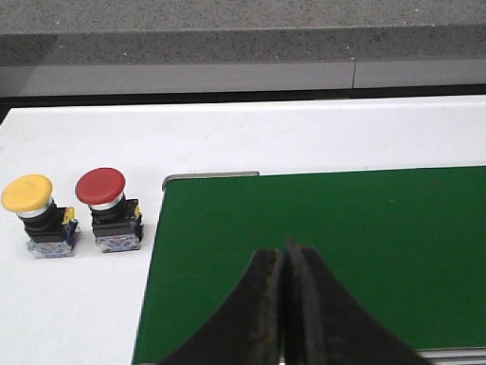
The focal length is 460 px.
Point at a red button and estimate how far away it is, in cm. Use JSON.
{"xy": [100, 185], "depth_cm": 37.4}
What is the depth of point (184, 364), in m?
0.065
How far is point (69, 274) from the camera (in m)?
0.403
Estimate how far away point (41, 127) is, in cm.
53.8
